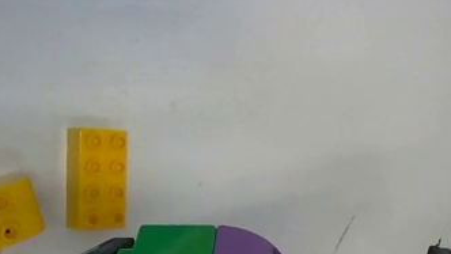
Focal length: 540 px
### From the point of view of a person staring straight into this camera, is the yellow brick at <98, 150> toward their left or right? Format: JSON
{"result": "right"}

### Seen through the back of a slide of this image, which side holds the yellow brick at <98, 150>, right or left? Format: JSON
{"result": "right"}

